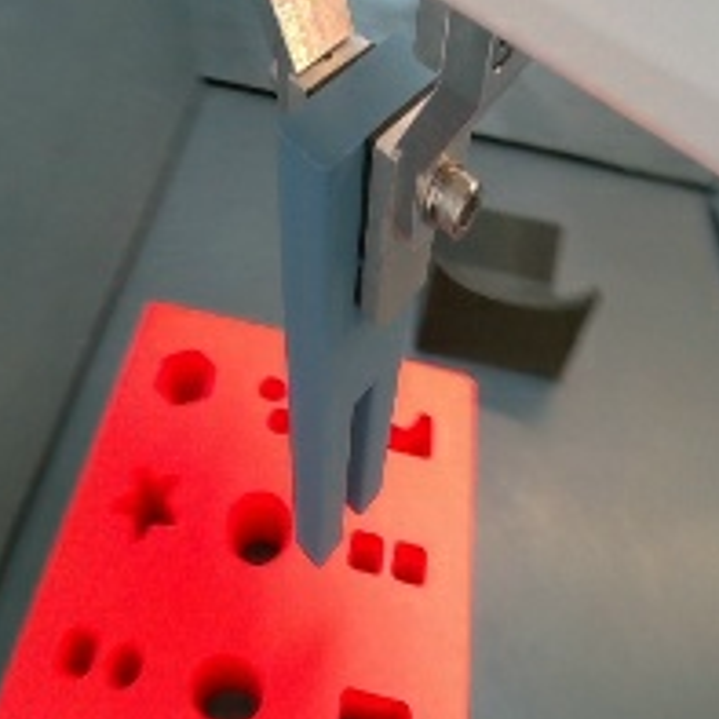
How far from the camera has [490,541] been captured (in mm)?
389

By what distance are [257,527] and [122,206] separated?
257 millimetres

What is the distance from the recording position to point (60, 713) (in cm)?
26.3

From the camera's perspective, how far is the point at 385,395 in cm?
20.0

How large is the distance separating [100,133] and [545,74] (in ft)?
1.396

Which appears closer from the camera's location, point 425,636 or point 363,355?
point 363,355

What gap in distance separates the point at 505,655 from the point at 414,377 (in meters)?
0.141

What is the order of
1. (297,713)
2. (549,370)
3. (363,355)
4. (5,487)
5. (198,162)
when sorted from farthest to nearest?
1. (198,162)
2. (549,370)
3. (5,487)
4. (297,713)
5. (363,355)

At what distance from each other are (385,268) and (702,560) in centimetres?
36.7

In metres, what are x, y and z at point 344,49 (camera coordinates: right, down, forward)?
(-0.004, -0.055, 0.137)

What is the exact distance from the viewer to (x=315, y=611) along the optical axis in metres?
0.303

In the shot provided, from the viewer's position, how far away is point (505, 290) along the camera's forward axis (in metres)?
0.496

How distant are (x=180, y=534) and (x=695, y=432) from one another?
38.6 cm

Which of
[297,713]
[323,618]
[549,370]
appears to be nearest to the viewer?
[297,713]

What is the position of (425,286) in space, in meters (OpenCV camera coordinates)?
(0.055, -0.046, 0.490)

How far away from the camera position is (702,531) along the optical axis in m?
0.413

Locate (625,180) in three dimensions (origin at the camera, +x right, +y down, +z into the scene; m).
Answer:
(0.270, -0.137, 0.600)

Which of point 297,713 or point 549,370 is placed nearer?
point 297,713

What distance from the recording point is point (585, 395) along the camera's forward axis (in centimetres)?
45.9

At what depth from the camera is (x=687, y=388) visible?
0.475m

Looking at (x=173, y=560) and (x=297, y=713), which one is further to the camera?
(x=173, y=560)

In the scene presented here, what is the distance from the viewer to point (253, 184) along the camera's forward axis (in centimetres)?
53.7

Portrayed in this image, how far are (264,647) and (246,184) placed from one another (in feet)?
1.133
